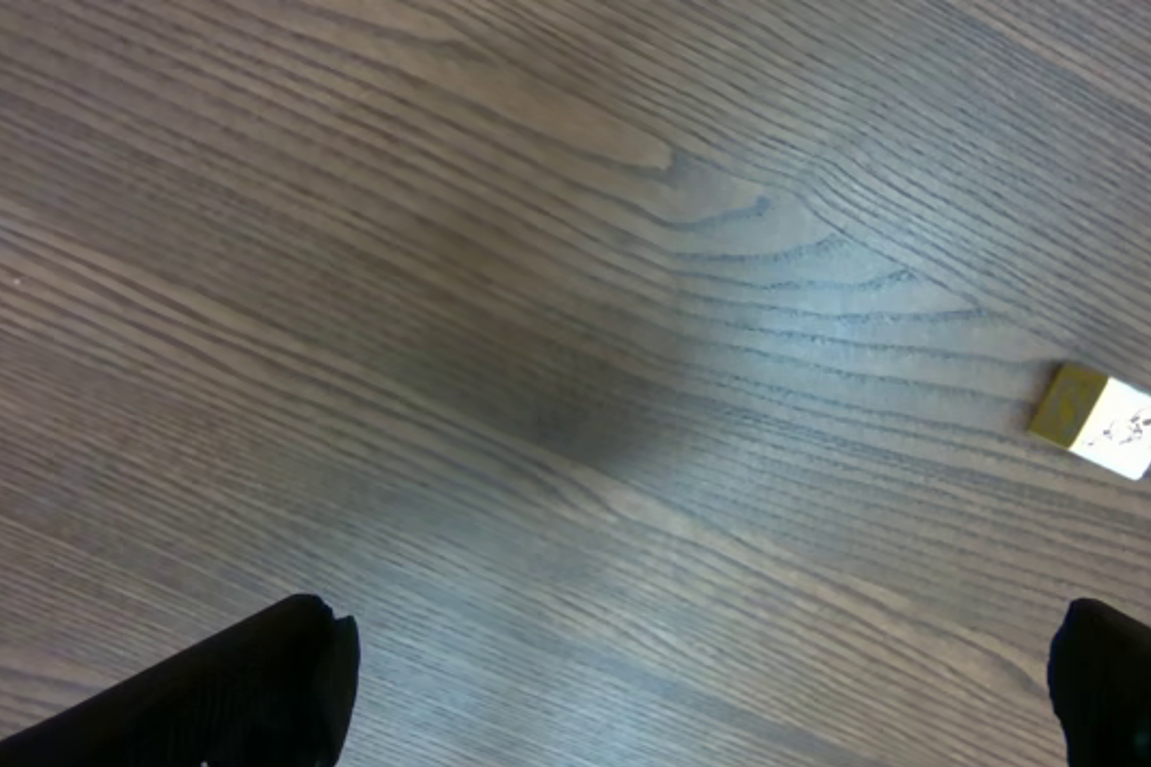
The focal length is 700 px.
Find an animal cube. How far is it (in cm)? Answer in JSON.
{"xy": [1100, 418], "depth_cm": 25.0}
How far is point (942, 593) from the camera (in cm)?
29.4
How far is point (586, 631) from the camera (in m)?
0.287
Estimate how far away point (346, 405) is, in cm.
26.4
